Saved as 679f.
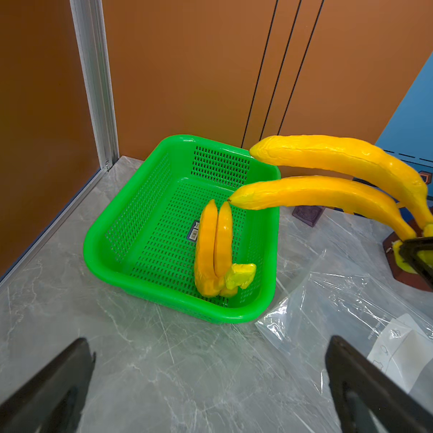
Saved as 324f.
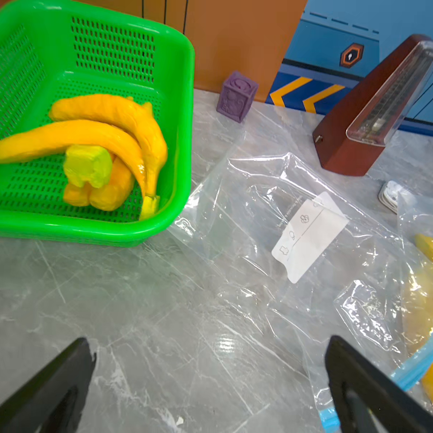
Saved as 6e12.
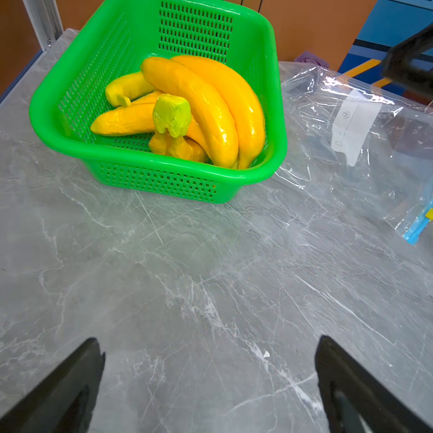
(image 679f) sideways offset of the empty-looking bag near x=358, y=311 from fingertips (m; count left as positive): -0.256
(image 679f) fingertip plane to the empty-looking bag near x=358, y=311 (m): 0.240
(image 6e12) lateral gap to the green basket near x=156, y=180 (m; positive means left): 0.060
